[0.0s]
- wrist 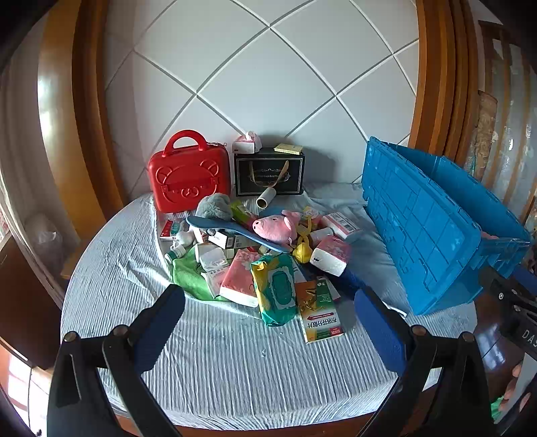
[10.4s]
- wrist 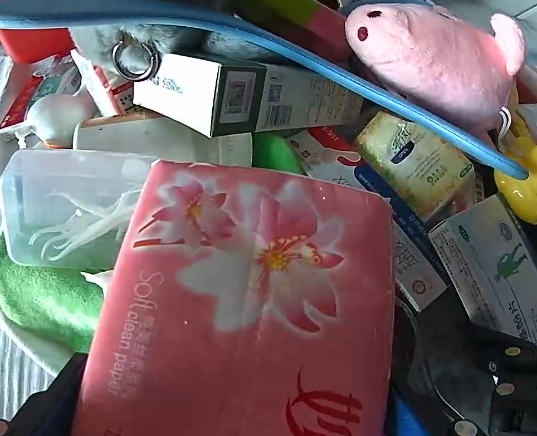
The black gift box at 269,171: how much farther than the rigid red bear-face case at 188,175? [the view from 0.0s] By about 174 mm.
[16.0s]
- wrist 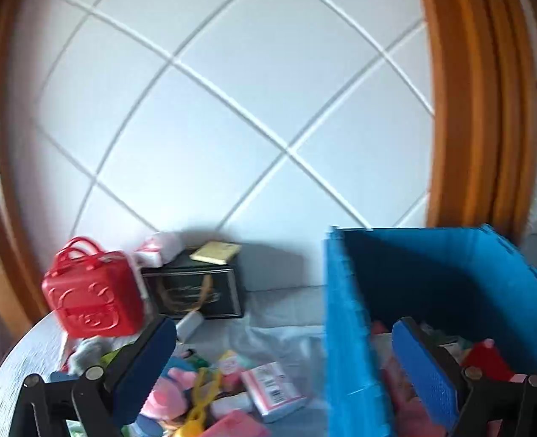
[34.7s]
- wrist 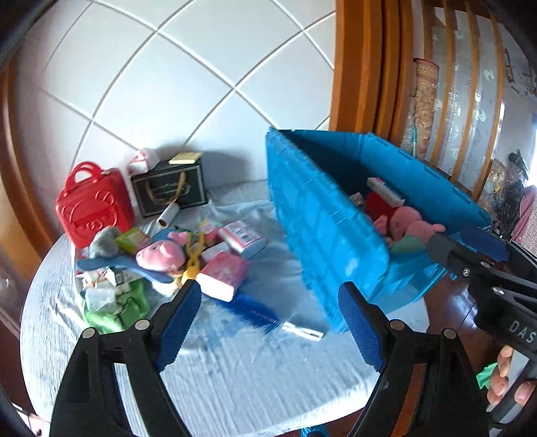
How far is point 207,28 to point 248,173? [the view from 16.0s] Approximately 445 mm.
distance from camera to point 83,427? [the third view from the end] It's roughly 66 mm from the lens.
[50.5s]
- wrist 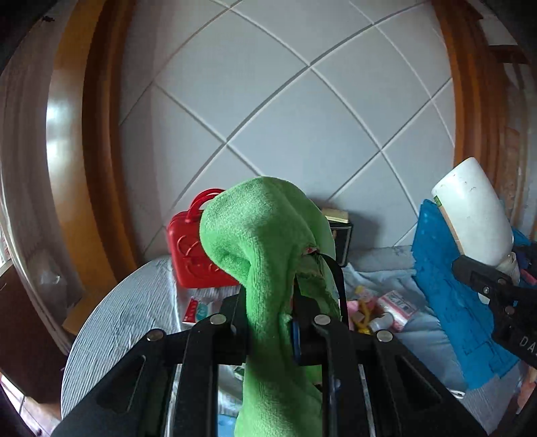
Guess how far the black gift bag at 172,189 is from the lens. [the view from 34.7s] Somewhere near 699 mm.
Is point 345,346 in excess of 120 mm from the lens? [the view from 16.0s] yes
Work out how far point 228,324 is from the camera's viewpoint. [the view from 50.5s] About 76 mm.
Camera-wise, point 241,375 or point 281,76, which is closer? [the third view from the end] Point 241,375 is the nearer one.
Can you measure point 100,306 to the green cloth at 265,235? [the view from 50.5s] My estimate is 732 mm.
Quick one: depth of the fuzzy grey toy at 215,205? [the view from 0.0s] 508 mm, roughly.
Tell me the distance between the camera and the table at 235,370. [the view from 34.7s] 342 mm.
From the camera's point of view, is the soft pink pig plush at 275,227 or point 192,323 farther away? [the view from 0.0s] It's the soft pink pig plush at 275,227.
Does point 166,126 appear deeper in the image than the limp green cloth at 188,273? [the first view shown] yes
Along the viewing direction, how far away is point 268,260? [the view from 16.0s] Point 268,260 sits about 804 mm away.
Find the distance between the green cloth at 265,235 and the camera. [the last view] Depth: 89 mm.
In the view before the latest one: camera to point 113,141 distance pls I'd say 598 mm.
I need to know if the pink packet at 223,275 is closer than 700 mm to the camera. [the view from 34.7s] yes
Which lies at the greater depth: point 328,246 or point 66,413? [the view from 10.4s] Farther: point 328,246
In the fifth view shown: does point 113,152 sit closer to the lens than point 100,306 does no
